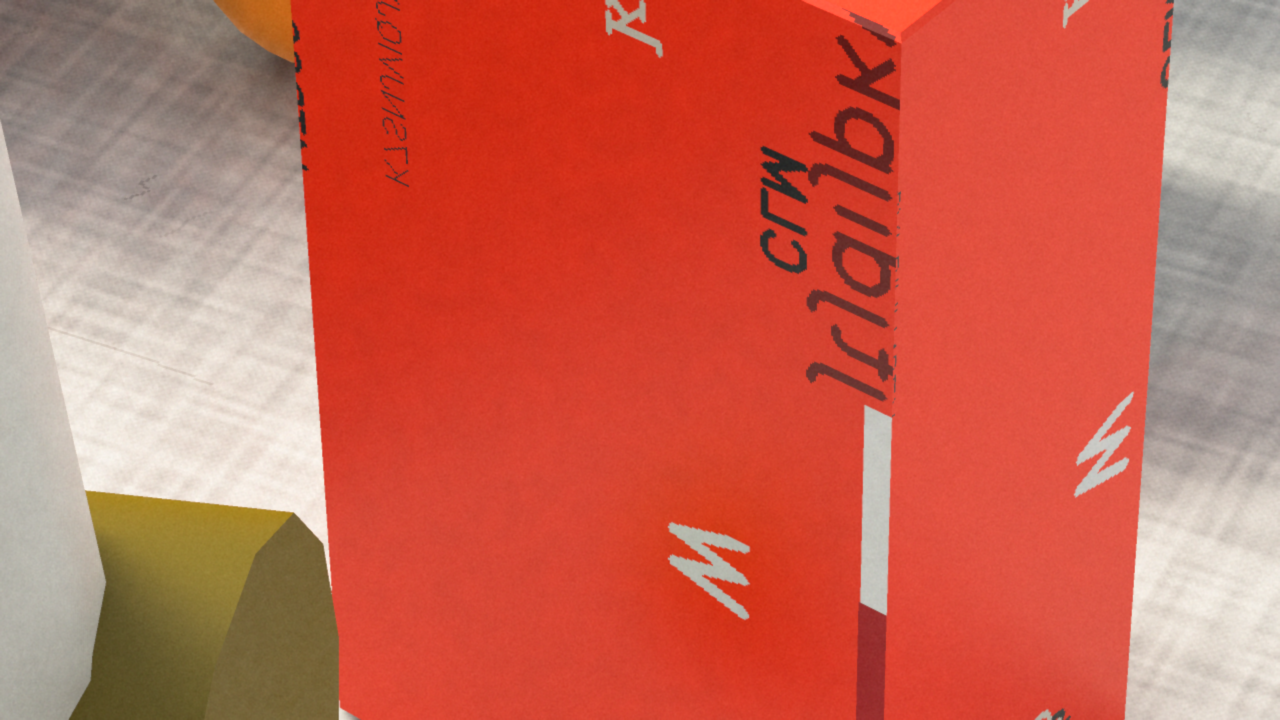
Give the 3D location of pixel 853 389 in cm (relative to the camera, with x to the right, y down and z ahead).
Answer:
(2.8, 0.4, 63.4)

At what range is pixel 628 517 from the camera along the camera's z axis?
0.68 meters

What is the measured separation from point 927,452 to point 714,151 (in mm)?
51

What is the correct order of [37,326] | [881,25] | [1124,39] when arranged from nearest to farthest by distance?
[37,326], [881,25], [1124,39]

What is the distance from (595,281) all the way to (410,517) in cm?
7.0

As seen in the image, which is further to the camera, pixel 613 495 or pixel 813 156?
pixel 613 495

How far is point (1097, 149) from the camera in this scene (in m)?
0.65

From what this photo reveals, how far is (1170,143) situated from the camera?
33.91 inches

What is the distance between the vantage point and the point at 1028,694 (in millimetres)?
702

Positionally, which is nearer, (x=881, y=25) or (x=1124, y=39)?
(x=881, y=25)

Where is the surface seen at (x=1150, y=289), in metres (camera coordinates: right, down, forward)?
(0.071, -0.010, 0.681)

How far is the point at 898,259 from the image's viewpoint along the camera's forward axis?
2.023 feet

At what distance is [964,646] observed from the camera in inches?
26.68

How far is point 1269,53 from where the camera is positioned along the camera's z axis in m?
0.88

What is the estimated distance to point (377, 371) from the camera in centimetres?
69.9

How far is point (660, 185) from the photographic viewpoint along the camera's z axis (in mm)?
638

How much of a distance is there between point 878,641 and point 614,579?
1.87 inches

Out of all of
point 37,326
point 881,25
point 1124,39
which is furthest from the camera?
point 1124,39

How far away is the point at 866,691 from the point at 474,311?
2.97 inches

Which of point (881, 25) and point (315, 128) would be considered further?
point (315, 128)

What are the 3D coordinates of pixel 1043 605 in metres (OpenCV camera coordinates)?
(0.057, 0.035, 0.694)

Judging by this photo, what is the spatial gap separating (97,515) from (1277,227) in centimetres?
40.8
